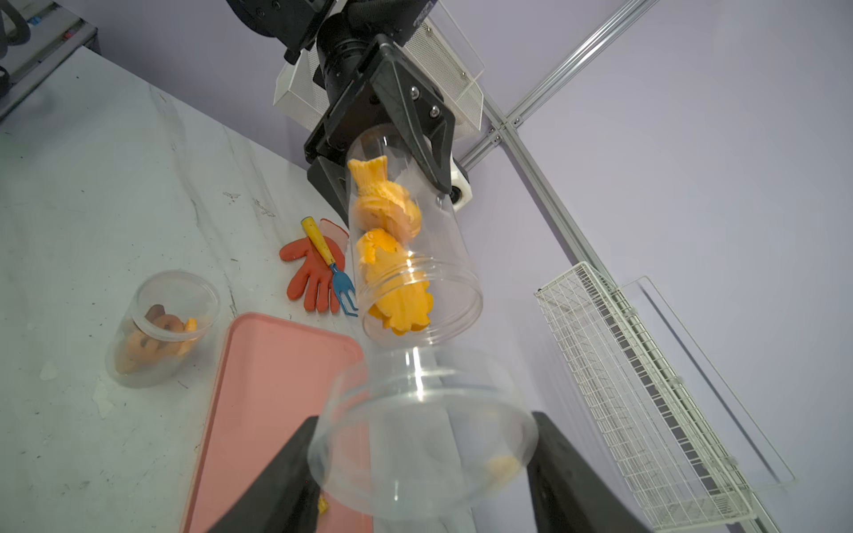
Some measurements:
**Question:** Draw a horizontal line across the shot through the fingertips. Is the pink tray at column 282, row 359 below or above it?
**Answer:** Above

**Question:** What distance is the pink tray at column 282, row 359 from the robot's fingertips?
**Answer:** Approximately 40.6cm

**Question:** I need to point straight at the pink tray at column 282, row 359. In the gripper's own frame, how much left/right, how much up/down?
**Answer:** Left: 20.5cm, down: 22.8cm

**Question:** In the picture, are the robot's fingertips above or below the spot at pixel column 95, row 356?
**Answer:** Below

